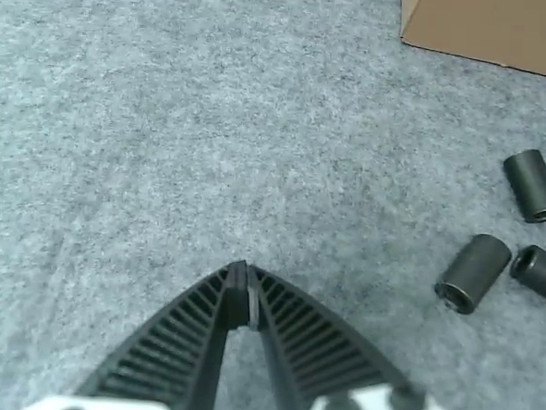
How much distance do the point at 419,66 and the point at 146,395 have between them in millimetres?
242

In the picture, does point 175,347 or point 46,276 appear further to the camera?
point 46,276

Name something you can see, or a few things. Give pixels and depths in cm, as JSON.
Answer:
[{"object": "carpet", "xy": [163, 118], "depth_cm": 21.3}]

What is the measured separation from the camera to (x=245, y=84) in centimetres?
23.0

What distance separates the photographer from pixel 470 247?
189mm

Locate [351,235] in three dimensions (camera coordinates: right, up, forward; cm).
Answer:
(3.7, -1.4, 19.6)

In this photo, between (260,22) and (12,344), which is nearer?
(12,344)

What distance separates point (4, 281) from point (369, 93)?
20.1cm

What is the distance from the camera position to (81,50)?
0.23 metres

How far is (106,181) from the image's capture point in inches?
7.61

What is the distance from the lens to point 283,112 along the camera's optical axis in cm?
22.5

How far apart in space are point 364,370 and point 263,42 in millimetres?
210

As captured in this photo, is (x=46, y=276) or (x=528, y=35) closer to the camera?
(x=46, y=276)

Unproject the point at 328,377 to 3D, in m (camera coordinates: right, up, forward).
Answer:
(0.011, -0.034, 0.082)

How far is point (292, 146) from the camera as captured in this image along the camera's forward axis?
215 mm

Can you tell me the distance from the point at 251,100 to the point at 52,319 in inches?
5.53

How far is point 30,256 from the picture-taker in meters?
0.17

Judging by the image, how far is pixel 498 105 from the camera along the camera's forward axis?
9.76 inches
